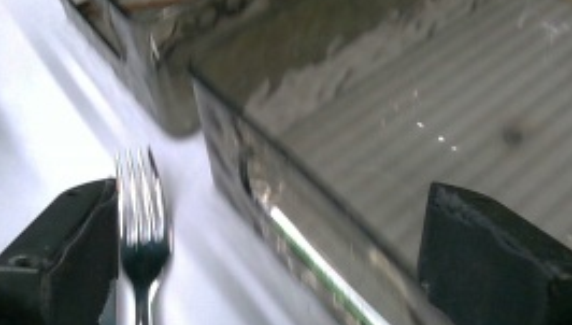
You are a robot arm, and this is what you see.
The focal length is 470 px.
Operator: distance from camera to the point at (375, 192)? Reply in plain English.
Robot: Seen from the camera, the point at (375, 192) lies at a depth of 8.8 in.
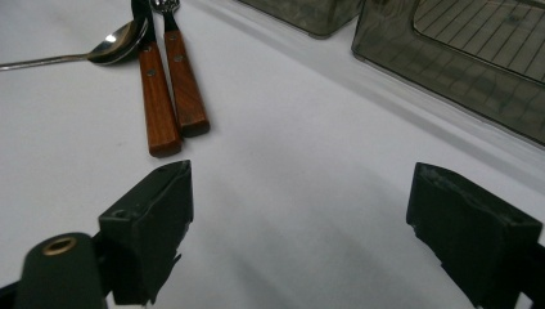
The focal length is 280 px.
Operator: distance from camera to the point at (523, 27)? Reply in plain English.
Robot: Seen from the camera, the point at (523, 27) lies at a depth of 8.5 in.
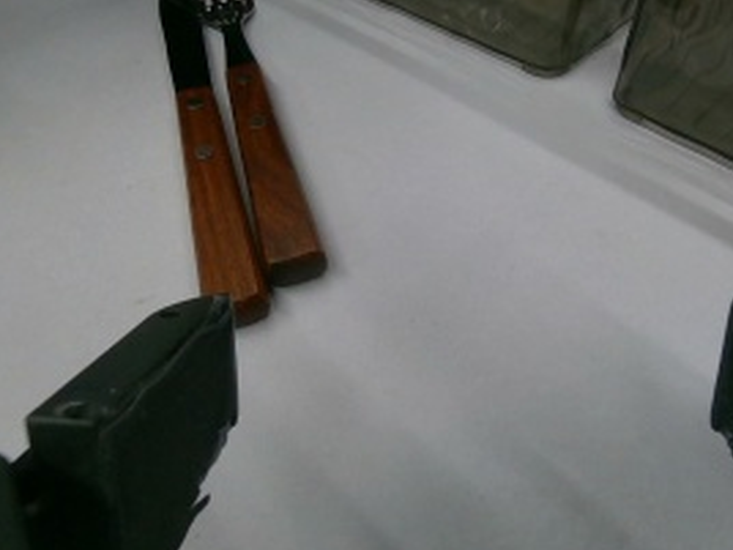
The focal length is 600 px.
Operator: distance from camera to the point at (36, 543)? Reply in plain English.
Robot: Seen from the camera, the point at (36, 543) lies at a depth of 2.5 in.
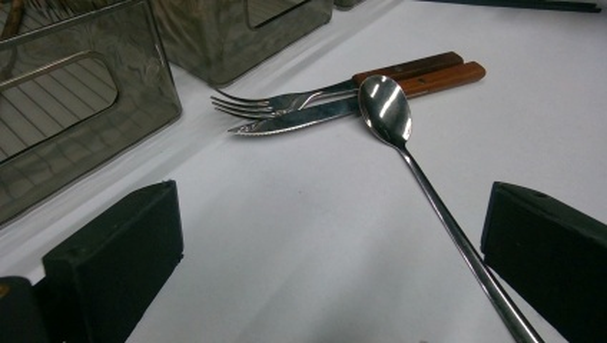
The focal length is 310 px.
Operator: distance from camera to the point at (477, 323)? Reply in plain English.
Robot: Seen from the camera, the point at (477, 323) lies at a depth of 5.3 in.
